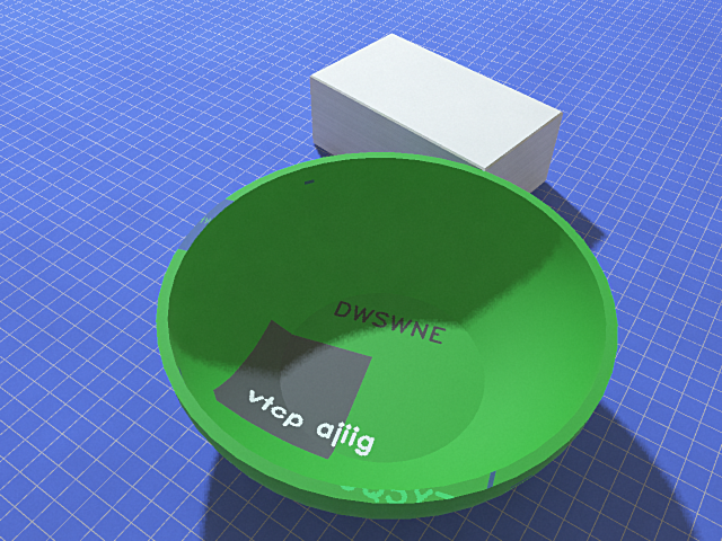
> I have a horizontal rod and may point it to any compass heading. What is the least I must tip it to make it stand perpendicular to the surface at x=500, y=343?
around 56 deg
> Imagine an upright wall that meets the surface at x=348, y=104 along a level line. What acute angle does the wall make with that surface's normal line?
around 89 deg
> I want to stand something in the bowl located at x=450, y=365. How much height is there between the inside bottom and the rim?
around 0.047 m
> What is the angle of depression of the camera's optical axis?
around 46 deg
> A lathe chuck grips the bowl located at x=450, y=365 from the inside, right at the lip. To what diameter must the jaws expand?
around 0.147 m
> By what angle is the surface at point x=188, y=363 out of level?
around 67 deg
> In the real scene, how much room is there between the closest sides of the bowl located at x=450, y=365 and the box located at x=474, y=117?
around 0.018 m
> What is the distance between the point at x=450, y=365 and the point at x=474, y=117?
around 0.126 m
